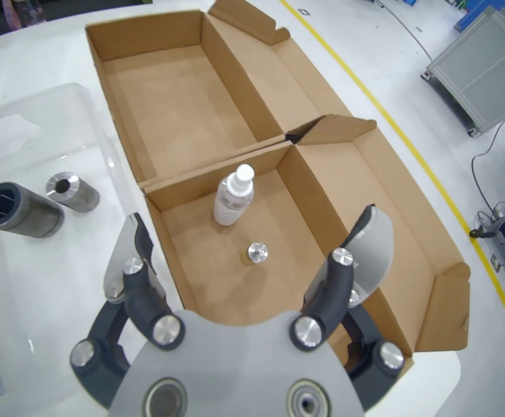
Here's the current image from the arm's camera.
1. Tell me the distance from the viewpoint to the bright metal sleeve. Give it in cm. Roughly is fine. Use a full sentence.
The bright metal sleeve has a depth from the camera of 22 cm.
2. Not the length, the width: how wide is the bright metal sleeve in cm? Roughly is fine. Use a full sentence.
The bright metal sleeve has a width of 4 cm.
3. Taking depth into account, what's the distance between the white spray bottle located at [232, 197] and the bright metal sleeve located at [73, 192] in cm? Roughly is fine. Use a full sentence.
The distance separating the white spray bottle and the bright metal sleeve is roughly 19 cm.
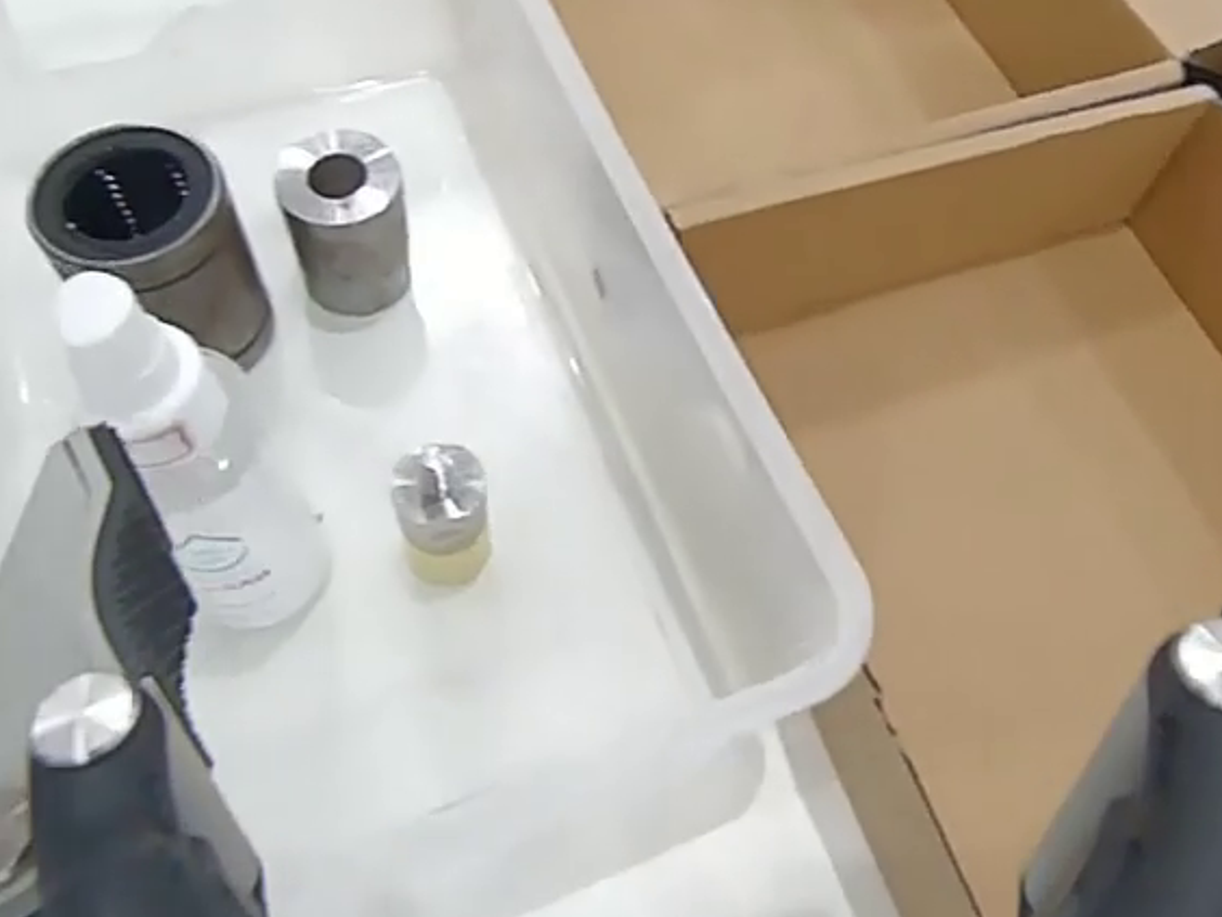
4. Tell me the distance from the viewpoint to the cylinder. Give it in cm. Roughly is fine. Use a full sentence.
The cylinder has a depth from the camera of 31 cm.
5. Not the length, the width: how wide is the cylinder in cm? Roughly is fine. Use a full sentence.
The cylinder has a width of 4 cm.
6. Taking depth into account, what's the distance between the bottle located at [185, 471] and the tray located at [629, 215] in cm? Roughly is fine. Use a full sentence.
The distance separating the bottle and the tray is roughly 12 cm.
